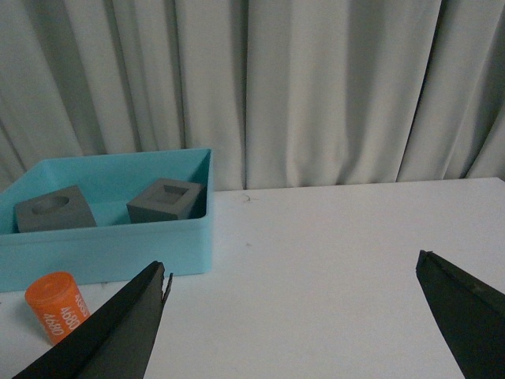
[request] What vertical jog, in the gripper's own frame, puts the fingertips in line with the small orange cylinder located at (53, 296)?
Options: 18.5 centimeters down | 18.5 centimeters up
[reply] 18.5 centimeters down
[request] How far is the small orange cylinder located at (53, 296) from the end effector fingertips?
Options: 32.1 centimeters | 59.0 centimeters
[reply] 32.1 centimeters
